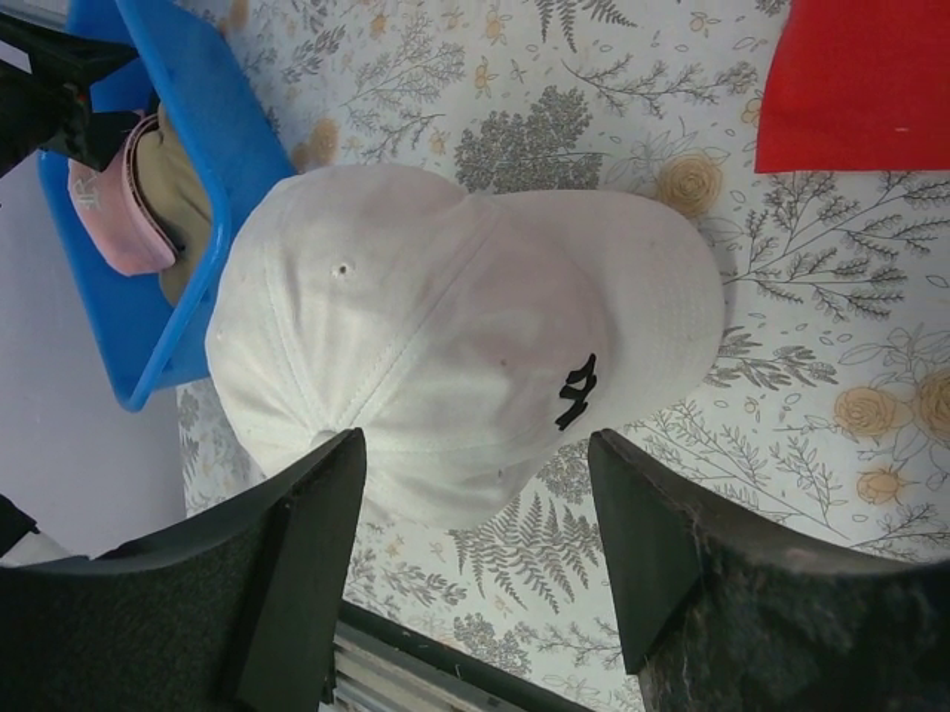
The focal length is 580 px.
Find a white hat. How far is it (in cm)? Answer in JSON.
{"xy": [477, 330], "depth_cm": 22.5}
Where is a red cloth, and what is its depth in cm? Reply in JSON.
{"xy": [855, 100], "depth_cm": 28.9}
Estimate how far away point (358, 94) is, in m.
0.53
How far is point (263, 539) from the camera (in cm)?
8.2
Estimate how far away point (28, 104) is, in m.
0.51
